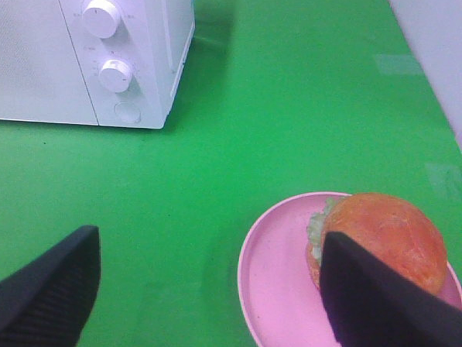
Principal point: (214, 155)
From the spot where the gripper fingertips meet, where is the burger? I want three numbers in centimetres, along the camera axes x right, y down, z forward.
[13.3, 2.3, 19.1]
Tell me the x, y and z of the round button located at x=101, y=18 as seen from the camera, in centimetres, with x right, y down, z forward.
[-11.8, -14.2, 40.4]
